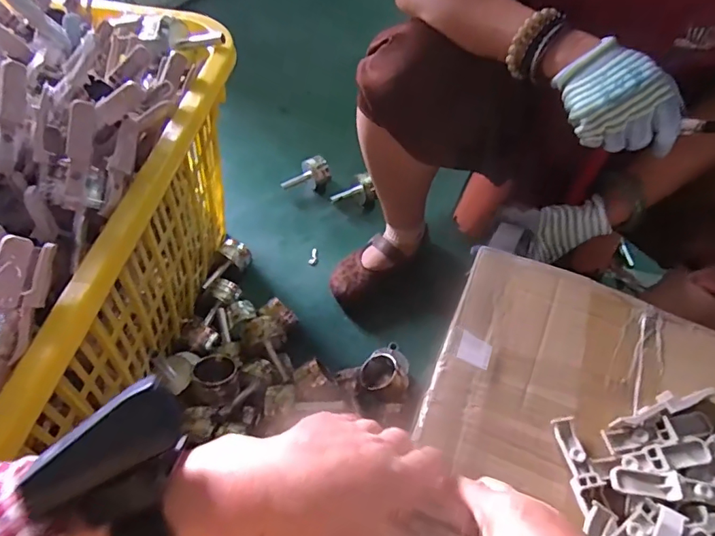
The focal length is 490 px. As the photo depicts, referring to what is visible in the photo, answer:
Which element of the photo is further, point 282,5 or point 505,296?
point 282,5

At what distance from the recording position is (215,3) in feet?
4.966

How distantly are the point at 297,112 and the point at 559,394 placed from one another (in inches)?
41.18

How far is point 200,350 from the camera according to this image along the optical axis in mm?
799

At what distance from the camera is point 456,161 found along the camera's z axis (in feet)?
2.397

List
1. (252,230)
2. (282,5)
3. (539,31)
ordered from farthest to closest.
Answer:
(282,5)
(252,230)
(539,31)

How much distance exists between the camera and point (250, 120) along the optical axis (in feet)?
3.922

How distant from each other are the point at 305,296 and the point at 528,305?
0.482 meters

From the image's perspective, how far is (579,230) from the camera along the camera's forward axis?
0.618 m

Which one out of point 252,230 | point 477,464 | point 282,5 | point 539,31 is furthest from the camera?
point 282,5

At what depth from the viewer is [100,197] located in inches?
19.16

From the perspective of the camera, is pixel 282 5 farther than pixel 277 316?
Yes

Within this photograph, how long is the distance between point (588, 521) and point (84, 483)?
371 millimetres

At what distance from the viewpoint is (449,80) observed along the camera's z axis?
0.610 m

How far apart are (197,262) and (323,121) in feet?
2.212

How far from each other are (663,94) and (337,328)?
0.587 meters

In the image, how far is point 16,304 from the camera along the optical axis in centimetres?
37.6

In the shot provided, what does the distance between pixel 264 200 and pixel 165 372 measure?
484 mm

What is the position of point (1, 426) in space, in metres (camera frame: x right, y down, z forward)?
(-0.256, 0.114, 0.343)

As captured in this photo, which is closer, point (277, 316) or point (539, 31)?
point (539, 31)

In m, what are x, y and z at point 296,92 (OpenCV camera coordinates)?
(-0.169, -0.482, 1.346)

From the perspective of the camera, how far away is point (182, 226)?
68.7cm

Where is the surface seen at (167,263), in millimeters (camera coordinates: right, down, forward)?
(-258, -6, 657)
